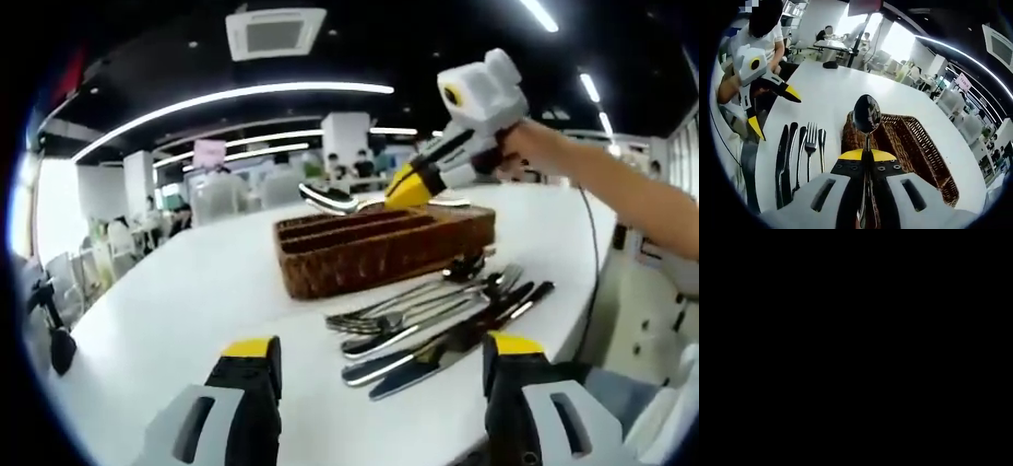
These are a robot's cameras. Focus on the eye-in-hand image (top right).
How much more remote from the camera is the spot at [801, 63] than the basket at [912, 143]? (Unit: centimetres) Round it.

Approximately 22 cm.

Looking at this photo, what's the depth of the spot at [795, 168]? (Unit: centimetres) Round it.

Approximately 13 cm.

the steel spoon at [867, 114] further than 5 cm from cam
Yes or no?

Yes.

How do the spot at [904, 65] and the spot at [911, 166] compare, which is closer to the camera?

The spot at [911, 166].

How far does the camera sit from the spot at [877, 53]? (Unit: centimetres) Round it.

Approximately 247 cm.

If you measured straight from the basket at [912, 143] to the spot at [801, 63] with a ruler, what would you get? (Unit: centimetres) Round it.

Approximately 64 cm.

